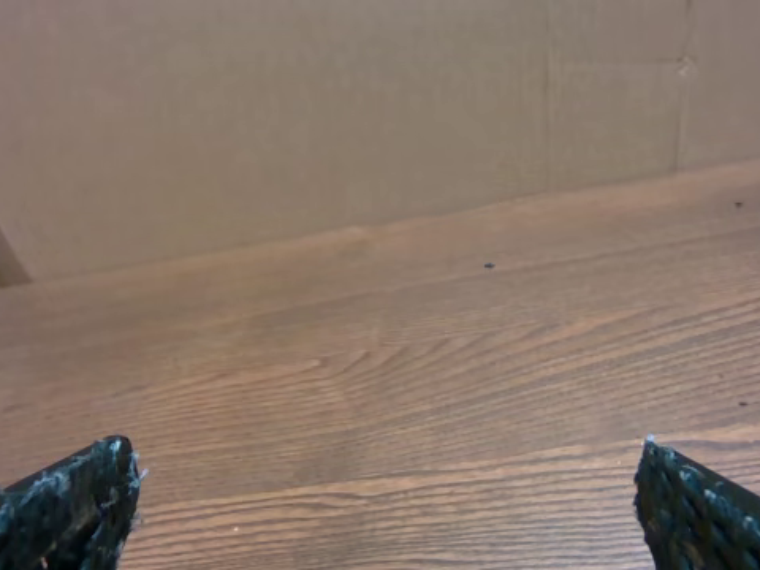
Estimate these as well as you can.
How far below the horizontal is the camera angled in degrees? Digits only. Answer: 29
